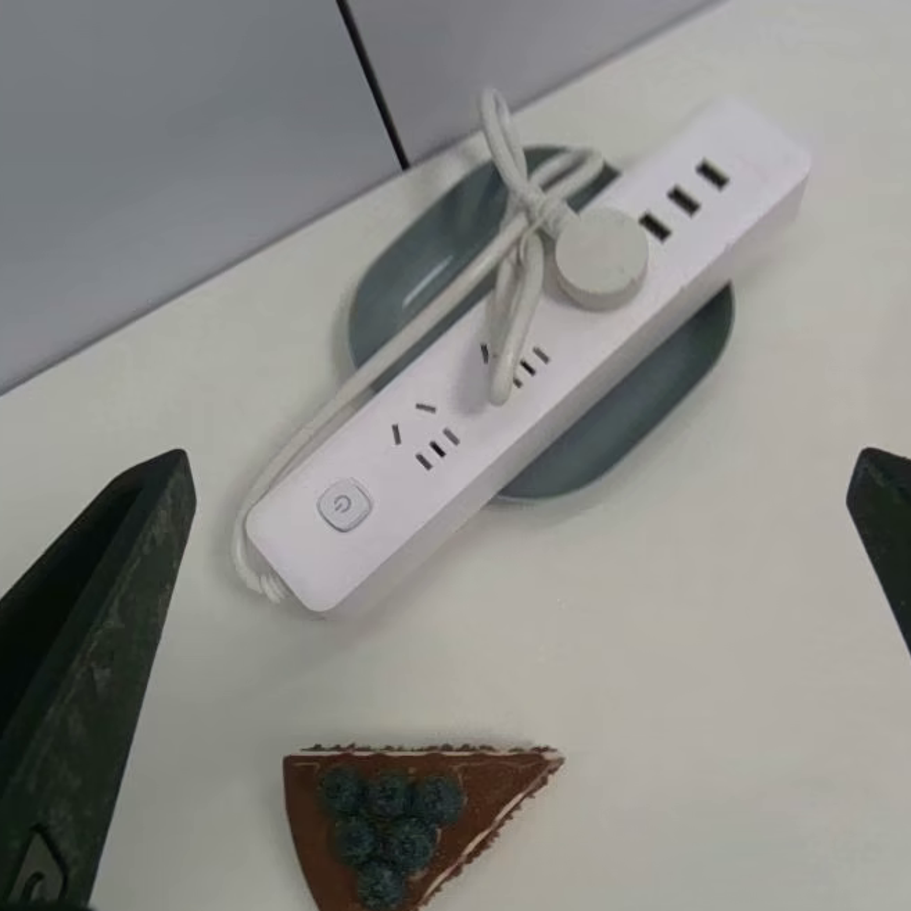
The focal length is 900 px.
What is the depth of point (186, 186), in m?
0.366
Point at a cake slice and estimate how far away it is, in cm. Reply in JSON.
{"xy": [400, 813], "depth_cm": 29.0}
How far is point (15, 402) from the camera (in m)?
0.424
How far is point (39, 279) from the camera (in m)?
0.375
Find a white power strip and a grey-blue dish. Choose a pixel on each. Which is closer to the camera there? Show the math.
White power strip: at (430, 448), depth ~ 31.5 cm
Grey-blue dish: at (449, 233), depth ~ 38.7 cm
Compare the depths: 31.5 < 38.7
Closer to the camera: white power strip
